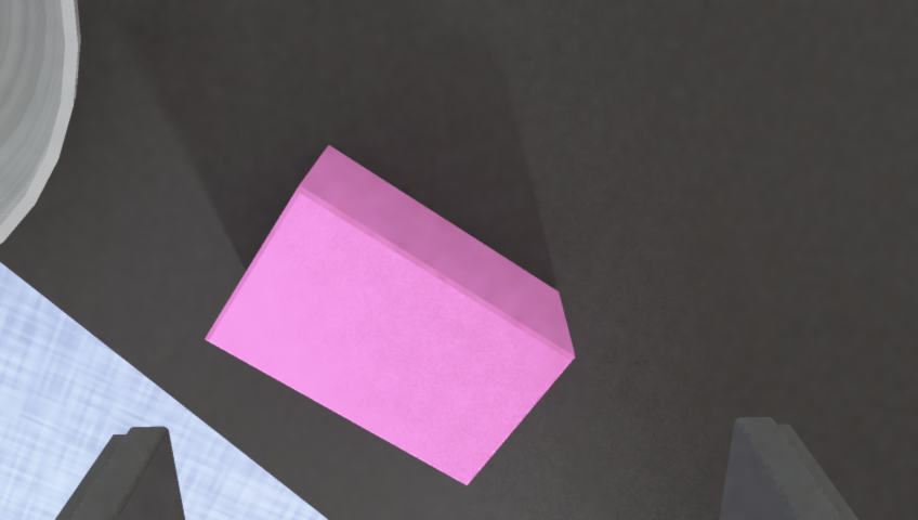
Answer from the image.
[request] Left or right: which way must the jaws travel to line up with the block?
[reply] It's left for the block.
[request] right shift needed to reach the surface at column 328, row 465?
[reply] no
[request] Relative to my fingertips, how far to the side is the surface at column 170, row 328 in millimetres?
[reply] Maybe 95 millimetres left.
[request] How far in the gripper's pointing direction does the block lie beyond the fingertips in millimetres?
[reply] Estimated 72 millimetres.
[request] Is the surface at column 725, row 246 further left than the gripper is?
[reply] no
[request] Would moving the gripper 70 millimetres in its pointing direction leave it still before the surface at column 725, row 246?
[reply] yes
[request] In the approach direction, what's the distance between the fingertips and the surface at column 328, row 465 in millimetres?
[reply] Looks like 118 millimetres.
